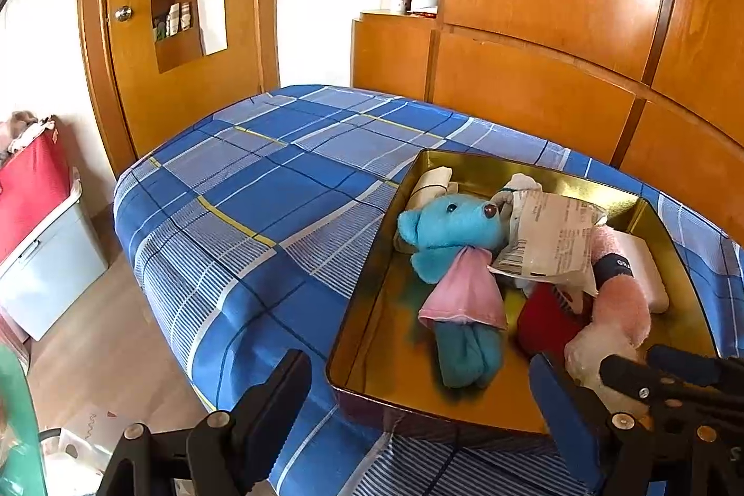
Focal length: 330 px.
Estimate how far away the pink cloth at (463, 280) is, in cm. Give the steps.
Actual span ≈ 5.2 cm
Edges: (462, 323), (464, 247)
Span in the image = √((464 - 462)² + (323 - 247)²) = 76 px
Depth = focal length × actual span / span in the image = 330 × 5.2 / 76 = 22.6 cm
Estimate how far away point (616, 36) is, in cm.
33.2
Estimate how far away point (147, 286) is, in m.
0.245
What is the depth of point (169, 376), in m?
0.713
